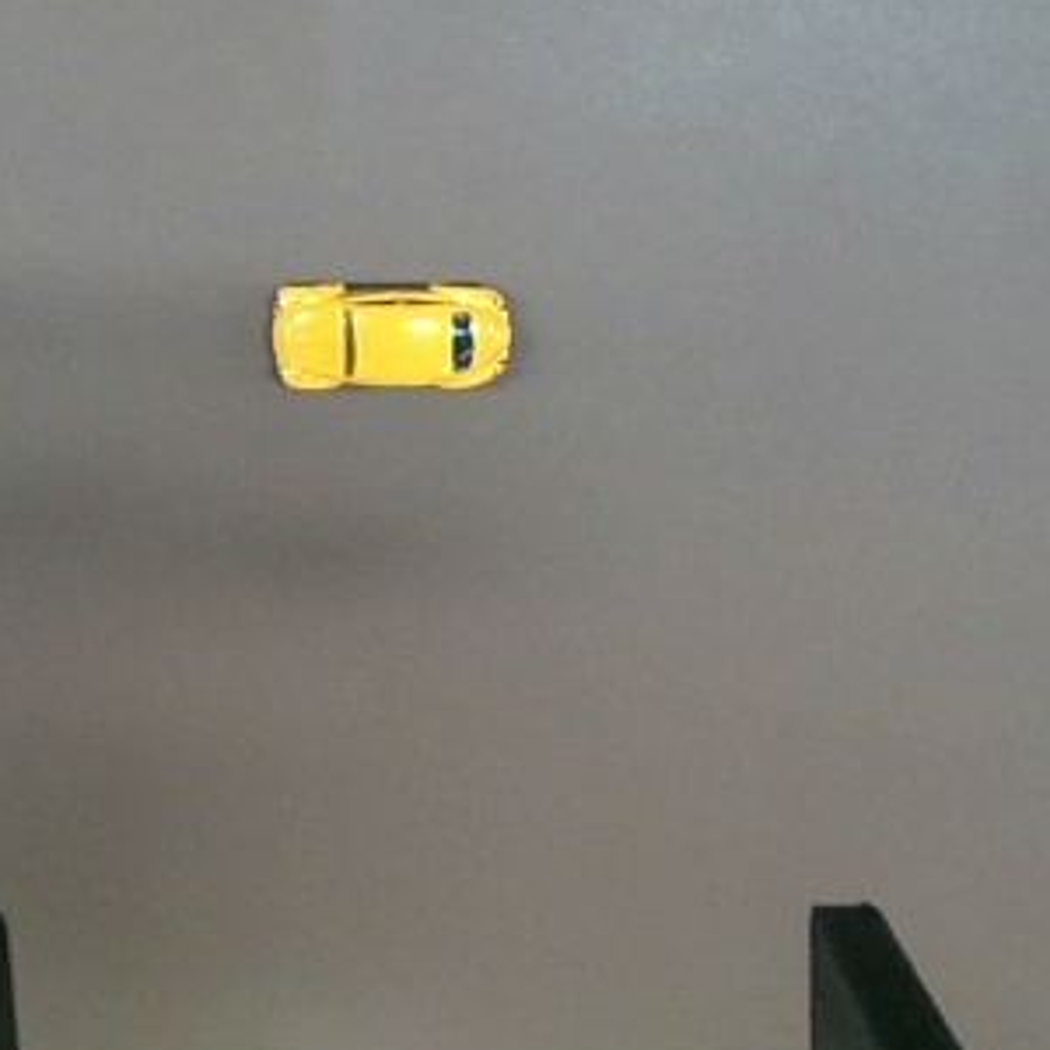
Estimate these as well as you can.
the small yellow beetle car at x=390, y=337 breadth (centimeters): 4.5
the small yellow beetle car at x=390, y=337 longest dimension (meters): 0.107
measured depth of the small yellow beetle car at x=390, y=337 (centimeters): 58.8
